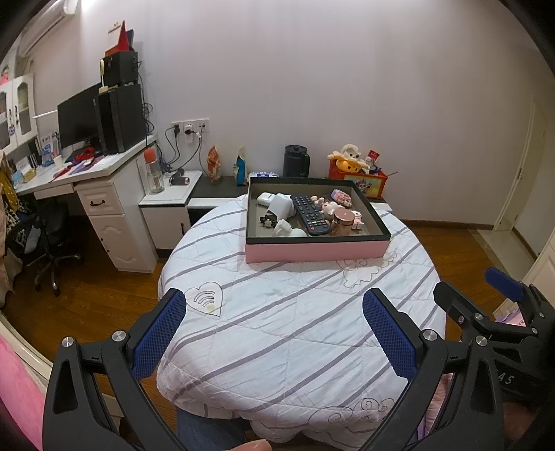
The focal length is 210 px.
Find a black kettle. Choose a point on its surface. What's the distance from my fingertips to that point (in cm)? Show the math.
Where the fingertips would meet: pixel (271, 284), depth ≈ 13.1 cm
Black kettle: pixel (295, 159), depth ≈ 115.2 cm
Forward = object depth − fingertip depth = 115.2 − 13.1 = 102.1 cm
Right of the fingertips ≈ 13.2 cm
Down from the fingertips ≈ -42.3 cm
Distance = √(forward² + right² + down²) = √(102.1² + 13.2² + (-42.3)²) = 111.3 cm
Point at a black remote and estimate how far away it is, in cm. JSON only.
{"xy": [316, 226], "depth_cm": 40.6}
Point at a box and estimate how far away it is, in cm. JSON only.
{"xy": [370, 241], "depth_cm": 37.3}
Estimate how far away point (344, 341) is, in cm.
26.5
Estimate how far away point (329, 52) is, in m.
0.879
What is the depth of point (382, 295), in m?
0.095
